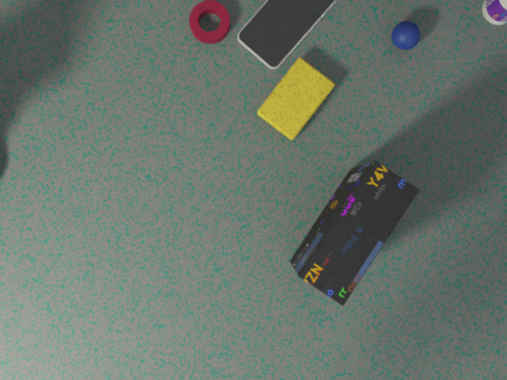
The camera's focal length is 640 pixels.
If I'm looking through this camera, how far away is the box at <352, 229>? 72.2 cm
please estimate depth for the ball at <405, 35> 87.5 cm
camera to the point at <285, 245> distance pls 90.9 cm
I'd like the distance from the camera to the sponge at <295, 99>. 88.6 cm
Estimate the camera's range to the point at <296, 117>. 88.5 cm
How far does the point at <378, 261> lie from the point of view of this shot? 90.9 cm
